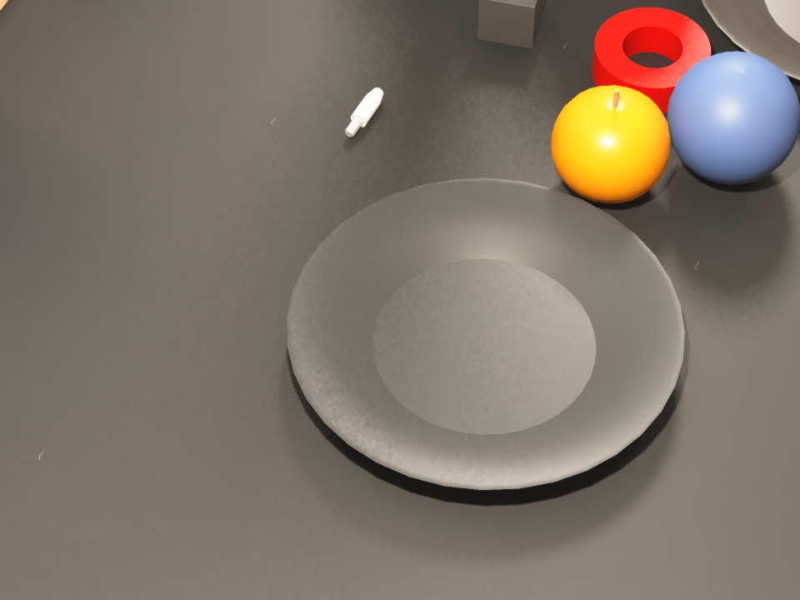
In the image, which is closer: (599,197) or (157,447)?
(157,447)

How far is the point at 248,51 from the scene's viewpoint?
45.20 inches

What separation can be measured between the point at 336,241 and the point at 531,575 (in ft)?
0.66

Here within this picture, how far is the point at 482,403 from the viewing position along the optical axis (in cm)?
99.4

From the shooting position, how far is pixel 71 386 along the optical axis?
1.00 m

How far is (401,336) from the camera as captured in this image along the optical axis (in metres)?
1.02

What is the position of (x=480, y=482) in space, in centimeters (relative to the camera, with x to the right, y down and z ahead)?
(3.6, 8.2, 94.8)

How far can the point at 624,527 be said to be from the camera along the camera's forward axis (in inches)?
37.60

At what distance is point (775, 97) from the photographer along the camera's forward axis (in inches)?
41.03

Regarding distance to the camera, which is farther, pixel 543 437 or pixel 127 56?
pixel 127 56

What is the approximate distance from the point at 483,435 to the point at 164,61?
0.983ft

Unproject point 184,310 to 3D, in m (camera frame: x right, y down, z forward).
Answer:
(-0.105, 0.005, 1.034)

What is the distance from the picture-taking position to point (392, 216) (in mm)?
1052

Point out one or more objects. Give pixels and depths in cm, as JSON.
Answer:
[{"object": "ball", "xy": [733, 117], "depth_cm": 103.7}, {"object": "plug", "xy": [364, 112], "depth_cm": 110.7}]

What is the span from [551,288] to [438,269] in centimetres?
5.6

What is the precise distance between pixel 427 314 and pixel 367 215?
0.06m

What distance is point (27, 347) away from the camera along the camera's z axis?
3.345ft

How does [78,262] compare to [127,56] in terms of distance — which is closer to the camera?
[78,262]
